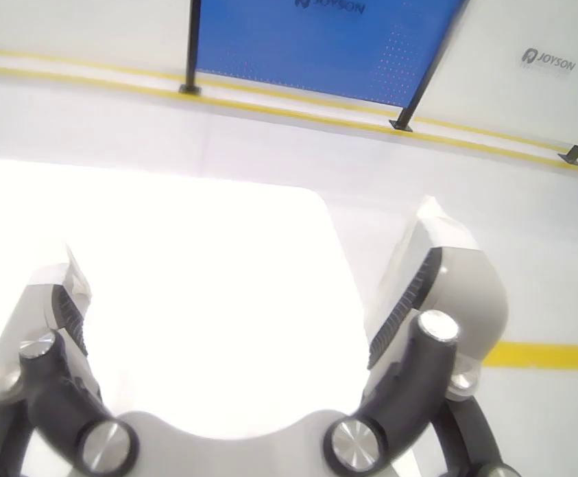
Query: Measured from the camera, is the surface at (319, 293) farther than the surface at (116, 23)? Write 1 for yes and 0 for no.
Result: 0
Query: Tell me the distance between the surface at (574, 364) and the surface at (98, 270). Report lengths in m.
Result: Approximately 1.63 m
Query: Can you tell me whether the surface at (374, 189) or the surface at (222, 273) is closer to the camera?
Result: The surface at (222, 273)
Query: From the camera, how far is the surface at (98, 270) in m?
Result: Approximately 0.31 m
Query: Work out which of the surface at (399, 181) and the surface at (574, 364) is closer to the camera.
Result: The surface at (574, 364)
